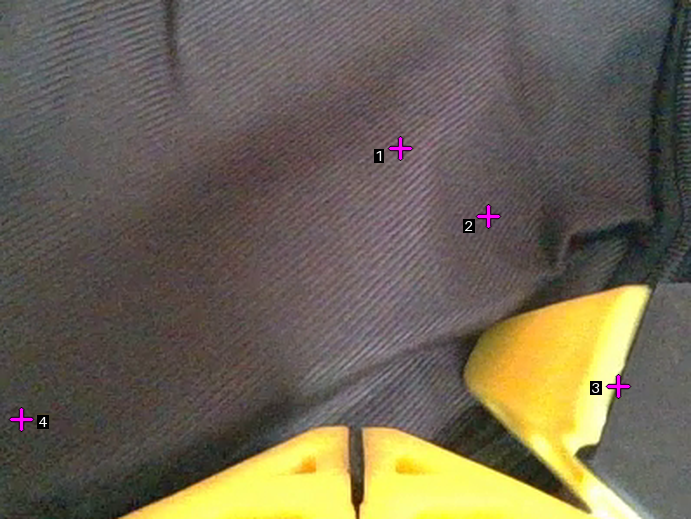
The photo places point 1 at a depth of 158 mm.
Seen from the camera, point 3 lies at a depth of 124 mm.
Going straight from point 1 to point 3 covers 69 mm.
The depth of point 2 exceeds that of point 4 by 54 mm.
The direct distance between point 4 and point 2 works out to 111 mm.
